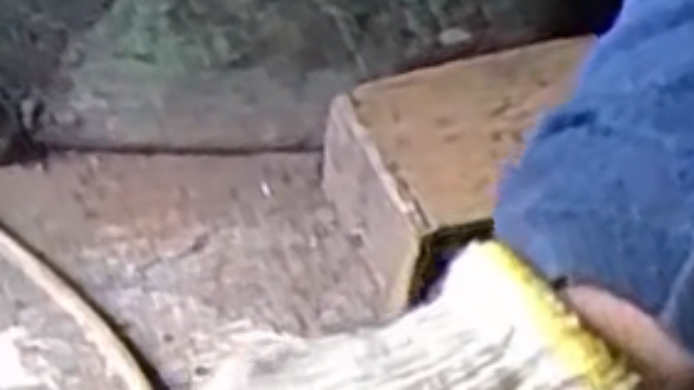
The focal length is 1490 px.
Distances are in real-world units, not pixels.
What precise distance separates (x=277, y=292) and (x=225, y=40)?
9.91 inches

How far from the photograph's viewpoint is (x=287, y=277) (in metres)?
1.42

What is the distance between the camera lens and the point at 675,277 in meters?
0.22

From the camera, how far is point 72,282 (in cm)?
136.8

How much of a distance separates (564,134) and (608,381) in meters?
0.05

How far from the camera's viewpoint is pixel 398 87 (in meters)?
1.43

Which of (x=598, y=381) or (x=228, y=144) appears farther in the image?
(x=228, y=144)

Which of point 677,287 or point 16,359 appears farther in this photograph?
point 16,359

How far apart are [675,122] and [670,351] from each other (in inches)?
1.46

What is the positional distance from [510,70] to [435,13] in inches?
3.55

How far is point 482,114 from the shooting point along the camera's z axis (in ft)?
4.59

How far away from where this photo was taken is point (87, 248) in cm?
139.3

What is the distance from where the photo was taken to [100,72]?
1.45m

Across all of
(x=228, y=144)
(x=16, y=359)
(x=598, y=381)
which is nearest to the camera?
(x=598, y=381)

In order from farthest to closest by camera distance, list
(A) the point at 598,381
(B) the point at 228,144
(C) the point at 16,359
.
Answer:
(B) the point at 228,144 → (C) the point at 16,359 → (A) the point at 598,381

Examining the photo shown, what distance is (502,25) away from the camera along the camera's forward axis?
4.813 feet

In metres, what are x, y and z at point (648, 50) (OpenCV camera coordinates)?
(0.051, -0.024, 0.258)

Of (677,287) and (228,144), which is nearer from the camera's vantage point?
(677,287)

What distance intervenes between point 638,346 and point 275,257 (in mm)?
1210

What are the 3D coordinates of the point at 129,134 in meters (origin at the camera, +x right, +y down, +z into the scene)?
(-0.219, -0.061, 1.499)

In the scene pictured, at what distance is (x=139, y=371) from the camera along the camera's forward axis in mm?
1322

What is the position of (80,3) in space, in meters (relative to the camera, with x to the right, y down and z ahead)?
(-0.254, -0.183, 1.407)

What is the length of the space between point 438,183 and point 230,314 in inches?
8.97
